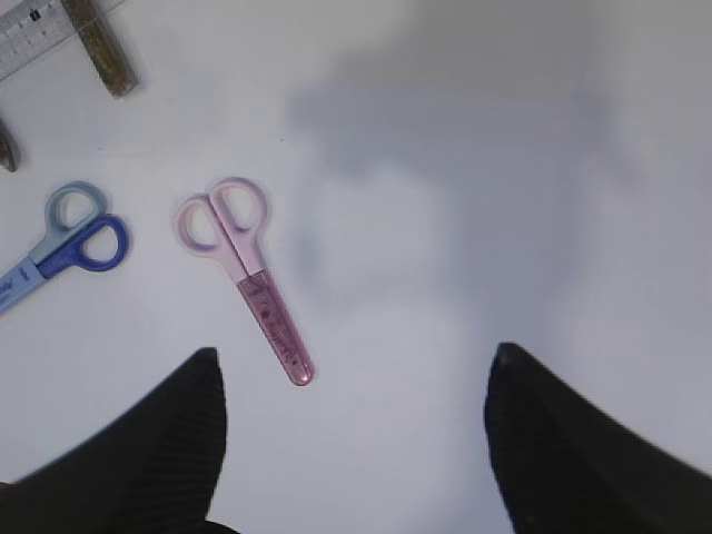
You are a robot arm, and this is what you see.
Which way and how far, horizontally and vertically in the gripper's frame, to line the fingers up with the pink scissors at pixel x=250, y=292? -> left 5.5 centimeters and down 7.7 centimeters
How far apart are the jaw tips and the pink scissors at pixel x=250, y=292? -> 19.5 centimeters
